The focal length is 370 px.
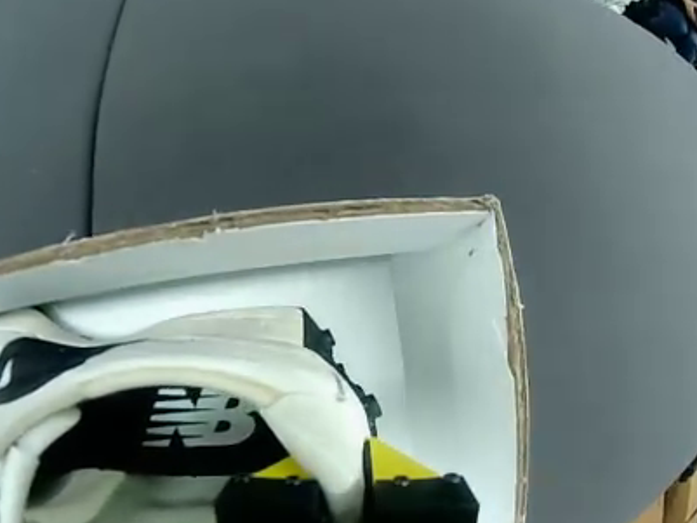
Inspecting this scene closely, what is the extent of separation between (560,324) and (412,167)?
154 millimetres

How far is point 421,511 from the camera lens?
0.225 feet

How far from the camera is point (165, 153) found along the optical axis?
19.2 centimetres

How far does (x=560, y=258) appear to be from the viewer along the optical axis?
0.243 metres

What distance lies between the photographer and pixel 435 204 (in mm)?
109

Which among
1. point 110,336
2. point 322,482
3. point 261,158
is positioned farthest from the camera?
point 261,158

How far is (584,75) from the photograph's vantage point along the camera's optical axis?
29.2 cm

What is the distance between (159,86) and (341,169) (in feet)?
0.438

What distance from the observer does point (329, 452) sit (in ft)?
0.290

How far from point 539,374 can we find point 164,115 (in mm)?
302

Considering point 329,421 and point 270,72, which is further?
point 270,72

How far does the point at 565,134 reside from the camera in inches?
10.44

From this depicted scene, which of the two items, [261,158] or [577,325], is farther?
[577,325]

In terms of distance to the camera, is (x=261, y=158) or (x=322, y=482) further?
(x=261, y=158)

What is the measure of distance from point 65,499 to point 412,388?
181mm

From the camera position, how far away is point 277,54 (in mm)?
216

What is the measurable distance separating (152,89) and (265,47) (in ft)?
0.259

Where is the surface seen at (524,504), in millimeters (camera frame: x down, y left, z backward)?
(87, -66, -101)

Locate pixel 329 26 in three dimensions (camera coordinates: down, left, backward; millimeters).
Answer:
(-173, 13, -228)

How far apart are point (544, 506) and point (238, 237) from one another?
29.7cm

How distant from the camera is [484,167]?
0.776ft

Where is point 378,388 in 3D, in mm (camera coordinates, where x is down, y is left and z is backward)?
(70, -17, -193)

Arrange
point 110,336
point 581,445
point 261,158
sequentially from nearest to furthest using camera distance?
point 110,336
point 261,158
point 581,445
